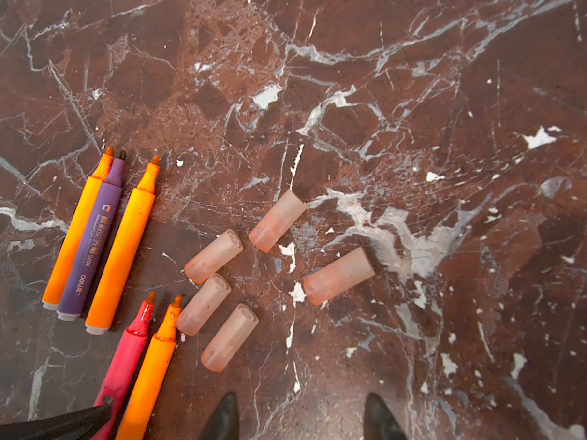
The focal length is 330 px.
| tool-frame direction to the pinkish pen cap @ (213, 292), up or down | down |
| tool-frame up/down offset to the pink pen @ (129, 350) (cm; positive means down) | 7.6 |
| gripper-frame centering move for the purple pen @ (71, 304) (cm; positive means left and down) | (16.1, 7.0) |
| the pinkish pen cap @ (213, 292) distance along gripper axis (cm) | 9.5 |
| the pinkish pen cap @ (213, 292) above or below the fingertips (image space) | above |
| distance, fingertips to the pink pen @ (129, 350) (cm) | 15.8 |
